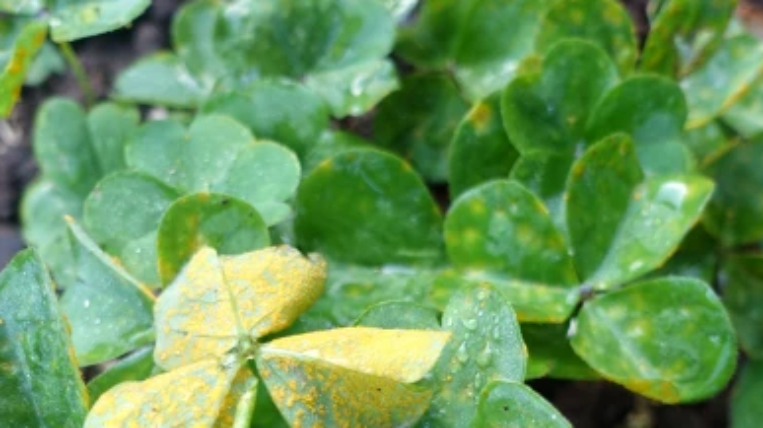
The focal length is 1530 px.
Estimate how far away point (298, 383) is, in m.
0.146
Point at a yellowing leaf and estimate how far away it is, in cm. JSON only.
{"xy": [349, 387], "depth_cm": 14.6}
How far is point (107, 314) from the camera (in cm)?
16.9
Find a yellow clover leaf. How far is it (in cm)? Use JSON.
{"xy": [219, 387], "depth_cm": 14.7}
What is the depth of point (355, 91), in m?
0.190
